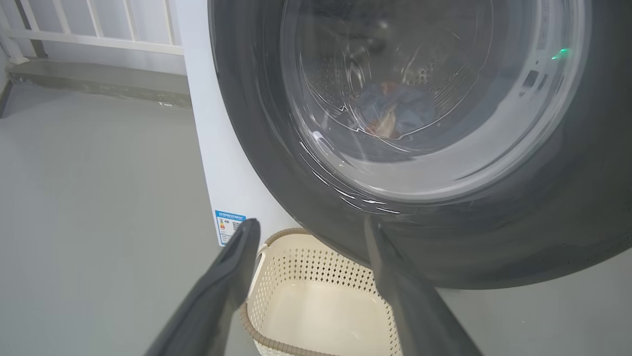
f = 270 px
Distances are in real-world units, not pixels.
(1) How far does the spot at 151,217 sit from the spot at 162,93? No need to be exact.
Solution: 66 centimeters.
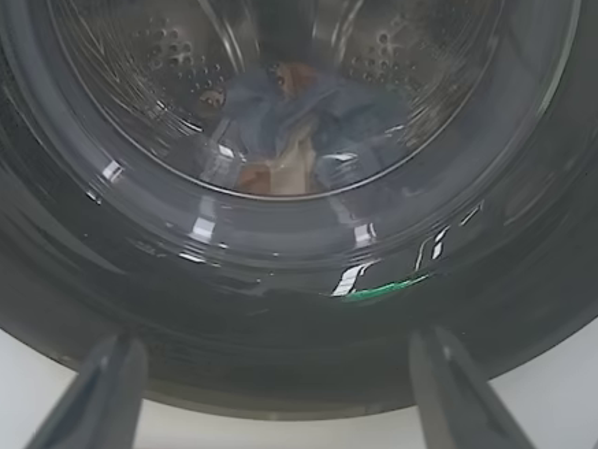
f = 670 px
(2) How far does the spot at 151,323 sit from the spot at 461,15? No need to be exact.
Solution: 25 centimeters.
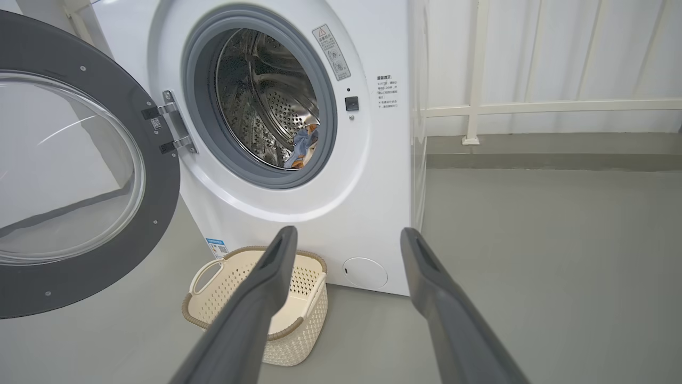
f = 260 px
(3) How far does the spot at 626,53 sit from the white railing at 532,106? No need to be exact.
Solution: 34 centimeters.
